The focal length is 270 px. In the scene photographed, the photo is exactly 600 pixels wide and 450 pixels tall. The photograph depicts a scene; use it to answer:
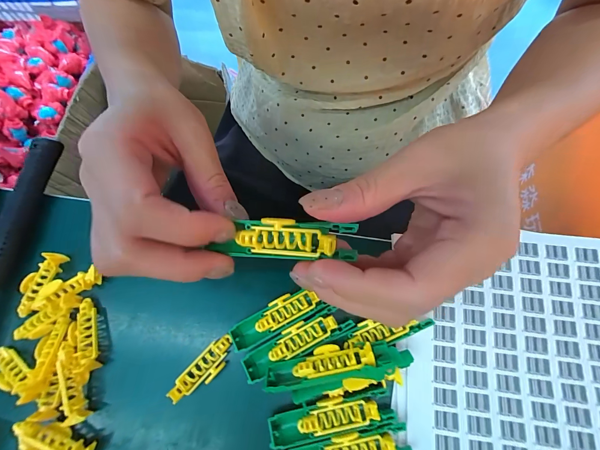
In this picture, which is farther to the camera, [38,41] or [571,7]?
[38,41]

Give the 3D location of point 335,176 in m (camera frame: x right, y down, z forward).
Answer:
(0.044, -0.059, 0.332)

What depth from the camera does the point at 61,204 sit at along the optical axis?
0.237 meters

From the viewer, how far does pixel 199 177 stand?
0.143 meters

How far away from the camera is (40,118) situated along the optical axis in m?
0.692

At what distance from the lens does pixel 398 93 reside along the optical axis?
268 mm

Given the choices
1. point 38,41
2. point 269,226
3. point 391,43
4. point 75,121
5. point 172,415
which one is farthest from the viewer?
point 38,41

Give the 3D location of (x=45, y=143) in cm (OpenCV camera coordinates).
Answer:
(-21.5, -6.9, 22.8)

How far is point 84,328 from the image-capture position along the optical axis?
0.630ft

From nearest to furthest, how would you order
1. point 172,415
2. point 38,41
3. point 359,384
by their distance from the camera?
point 359,384 → point 172,415 → point 38,41

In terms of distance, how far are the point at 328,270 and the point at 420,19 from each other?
0.180 m

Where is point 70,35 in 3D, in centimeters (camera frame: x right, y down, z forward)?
(-70.0, -57.9, 82.3)

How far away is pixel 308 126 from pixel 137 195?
0.230 meters

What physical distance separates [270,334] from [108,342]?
126 mm

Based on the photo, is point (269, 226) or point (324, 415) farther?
point (324, 415)

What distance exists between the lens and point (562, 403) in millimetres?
172

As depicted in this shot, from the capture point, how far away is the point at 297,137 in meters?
0.311

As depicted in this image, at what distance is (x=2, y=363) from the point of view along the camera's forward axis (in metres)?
0.185

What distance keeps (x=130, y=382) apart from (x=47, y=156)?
0.196 m

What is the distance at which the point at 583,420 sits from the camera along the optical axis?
0.552 feet

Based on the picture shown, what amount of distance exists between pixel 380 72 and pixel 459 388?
0.834 ft

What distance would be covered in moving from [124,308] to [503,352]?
10.69 inches
